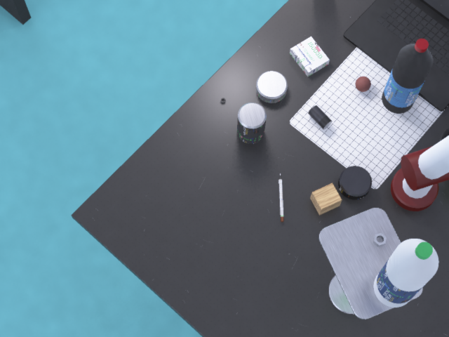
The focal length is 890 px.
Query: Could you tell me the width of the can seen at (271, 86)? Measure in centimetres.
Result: 8 cm, roughly.
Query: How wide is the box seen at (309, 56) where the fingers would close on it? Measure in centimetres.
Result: Probably around 8 cm.
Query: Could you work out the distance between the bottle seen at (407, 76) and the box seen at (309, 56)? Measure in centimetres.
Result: Looks like 33 cm.
